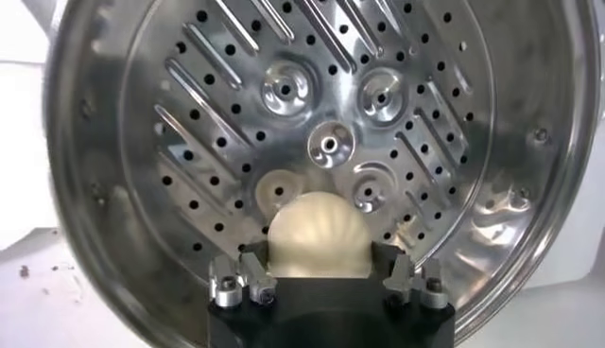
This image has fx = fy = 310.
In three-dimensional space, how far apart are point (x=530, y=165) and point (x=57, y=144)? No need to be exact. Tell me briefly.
The 3D distance between point (x=530, y=165) and point (x=57, y=144) comes to 28 cm.
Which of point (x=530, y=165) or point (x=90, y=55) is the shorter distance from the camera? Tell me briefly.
Between point (x=530, y=165) and point (x=90, y=55), the one more in the foreground is point (x=90, y=55).
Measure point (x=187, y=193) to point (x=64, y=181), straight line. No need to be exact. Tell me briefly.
The distance from point (x=187, y=193) to point (x=64, y=181) is 8 cm.
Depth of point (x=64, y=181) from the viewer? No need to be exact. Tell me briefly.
The distance from the camera to point (x=64, y=181) is 14 cm.
